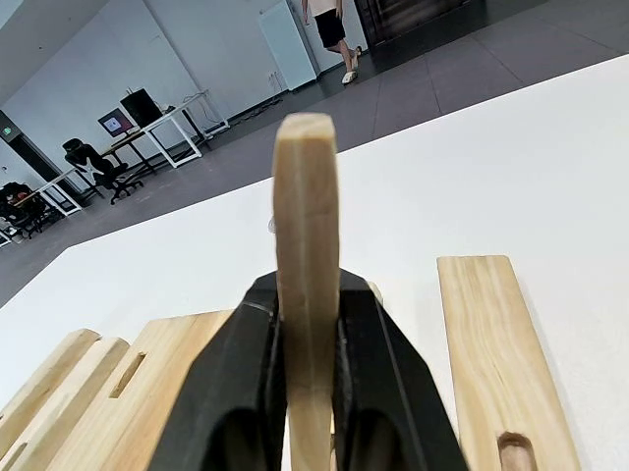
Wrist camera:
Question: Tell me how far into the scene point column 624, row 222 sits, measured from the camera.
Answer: Somewhere near 16.9 cm.

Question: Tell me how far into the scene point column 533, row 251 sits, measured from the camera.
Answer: 18.2 cm or so.

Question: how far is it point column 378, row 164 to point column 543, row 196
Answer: roughly 17.4 cm

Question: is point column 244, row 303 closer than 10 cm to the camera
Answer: Yes.

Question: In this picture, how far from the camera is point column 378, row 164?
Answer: Looks like 34.7 cm.

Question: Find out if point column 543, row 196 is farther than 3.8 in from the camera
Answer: Yes.

